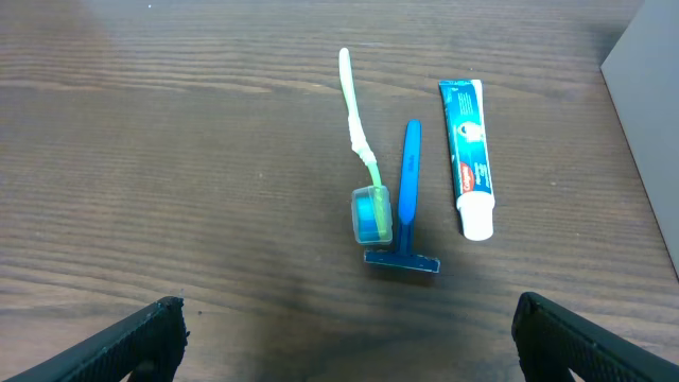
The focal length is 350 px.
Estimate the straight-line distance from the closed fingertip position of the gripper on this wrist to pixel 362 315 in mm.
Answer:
100

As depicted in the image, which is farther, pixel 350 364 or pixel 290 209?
pixel 290 209

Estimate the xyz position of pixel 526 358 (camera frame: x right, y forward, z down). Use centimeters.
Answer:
(4.8, 8.9, 4.3)

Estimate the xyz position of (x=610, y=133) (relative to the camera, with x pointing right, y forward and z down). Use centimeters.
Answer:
(19.5, 24.7, -4.2)

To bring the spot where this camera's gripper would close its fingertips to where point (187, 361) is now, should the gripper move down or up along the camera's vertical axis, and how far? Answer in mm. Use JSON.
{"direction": "down", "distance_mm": 56}

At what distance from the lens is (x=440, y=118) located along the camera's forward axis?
0.264 meters

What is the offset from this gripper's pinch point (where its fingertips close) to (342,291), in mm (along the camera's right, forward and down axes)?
(1, 101, 23)

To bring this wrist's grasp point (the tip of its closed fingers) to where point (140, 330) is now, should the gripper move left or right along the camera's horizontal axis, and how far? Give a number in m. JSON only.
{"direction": "left", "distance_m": 0.043}

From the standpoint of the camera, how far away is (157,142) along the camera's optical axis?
0.267m

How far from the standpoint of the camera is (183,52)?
330 mm

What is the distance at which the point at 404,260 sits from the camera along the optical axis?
0.639ft

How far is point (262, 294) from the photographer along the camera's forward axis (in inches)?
7.77

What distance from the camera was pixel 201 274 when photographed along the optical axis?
0.206m

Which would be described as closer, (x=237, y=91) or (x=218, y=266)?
(x=218, y=266)

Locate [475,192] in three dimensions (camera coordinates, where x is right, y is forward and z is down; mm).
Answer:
(79, 203, 1)

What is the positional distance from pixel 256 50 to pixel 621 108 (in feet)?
0.999

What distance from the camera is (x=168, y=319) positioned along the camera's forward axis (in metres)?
0.087

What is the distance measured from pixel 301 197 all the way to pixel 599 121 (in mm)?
227

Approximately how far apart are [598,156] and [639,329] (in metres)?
0.115

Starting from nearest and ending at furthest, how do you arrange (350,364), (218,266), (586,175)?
1. (350,364)
2. (218,266)
3. (586,175)

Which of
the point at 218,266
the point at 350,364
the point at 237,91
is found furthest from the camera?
the point at 237,91

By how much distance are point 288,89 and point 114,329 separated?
0.248 metres

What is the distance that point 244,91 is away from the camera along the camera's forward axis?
293 millimetres

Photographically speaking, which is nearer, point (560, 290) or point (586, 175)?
point (560, 290)

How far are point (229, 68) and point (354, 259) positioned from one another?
0.215 meters

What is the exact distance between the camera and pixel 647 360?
0.193ft

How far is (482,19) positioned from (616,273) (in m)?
0.256
